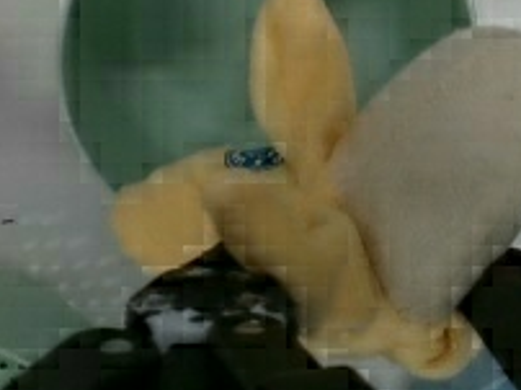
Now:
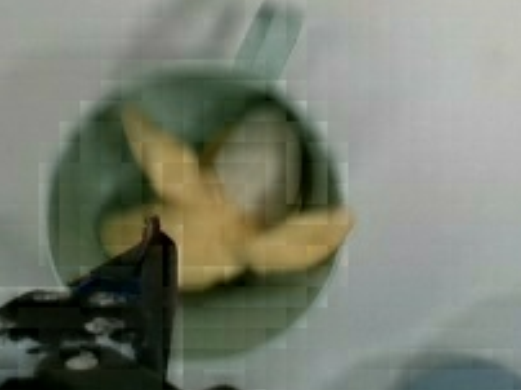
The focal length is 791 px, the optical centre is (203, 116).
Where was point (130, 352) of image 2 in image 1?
on the gripper
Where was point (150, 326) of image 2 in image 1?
on the gripper
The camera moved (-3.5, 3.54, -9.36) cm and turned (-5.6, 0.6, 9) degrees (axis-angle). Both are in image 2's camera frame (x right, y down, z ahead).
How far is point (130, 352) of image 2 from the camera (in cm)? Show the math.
Same point in image 1: it moves with the camera, so can't triangulate
Depth by eye ≈ 10.8 cm
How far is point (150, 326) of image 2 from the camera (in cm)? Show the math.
Same point in image 1: it moves with the camera, so can't triangulate
Depth by eye ≈ 11.7 cm
